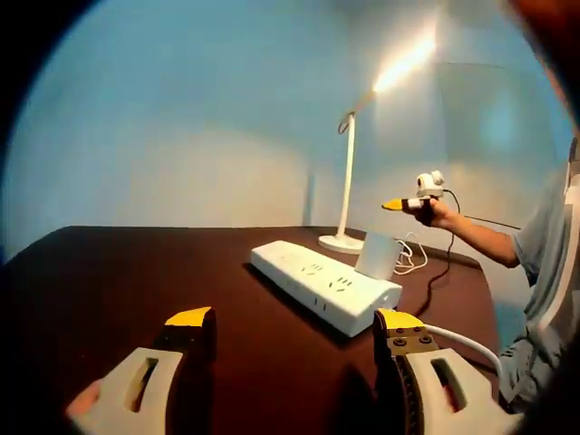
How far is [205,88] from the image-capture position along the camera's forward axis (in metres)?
0.46

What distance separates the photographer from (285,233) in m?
0.65

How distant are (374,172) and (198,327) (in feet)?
3.28

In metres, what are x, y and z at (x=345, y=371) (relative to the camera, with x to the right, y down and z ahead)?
(0.036, 0.105, 0.103)

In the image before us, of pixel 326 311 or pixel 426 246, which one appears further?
pixel 426 246

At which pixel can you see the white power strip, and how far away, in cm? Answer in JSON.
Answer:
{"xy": [324, 285], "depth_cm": 19.0}

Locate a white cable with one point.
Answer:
[413, 255]

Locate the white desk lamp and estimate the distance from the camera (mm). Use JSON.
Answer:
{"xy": [348, 172], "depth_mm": 525}

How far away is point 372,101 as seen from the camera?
865 mm

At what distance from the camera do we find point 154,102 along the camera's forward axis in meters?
0.37

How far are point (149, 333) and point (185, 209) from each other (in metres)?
0.49

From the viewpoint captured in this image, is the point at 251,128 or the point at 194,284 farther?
the point at 251,128

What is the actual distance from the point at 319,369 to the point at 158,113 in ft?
2.18

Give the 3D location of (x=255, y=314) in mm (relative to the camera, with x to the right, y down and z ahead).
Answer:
(-40, 90, 173)

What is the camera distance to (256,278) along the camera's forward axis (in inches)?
10.43

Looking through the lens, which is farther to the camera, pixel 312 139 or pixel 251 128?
pixel 312 139

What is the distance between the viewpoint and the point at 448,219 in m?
0.39

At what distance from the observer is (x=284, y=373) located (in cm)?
9.9

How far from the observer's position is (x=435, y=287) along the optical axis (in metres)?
0.25

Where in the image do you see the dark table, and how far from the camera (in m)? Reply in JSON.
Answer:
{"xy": [136, 272], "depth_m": 0.193}

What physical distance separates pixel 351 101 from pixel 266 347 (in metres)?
1.20
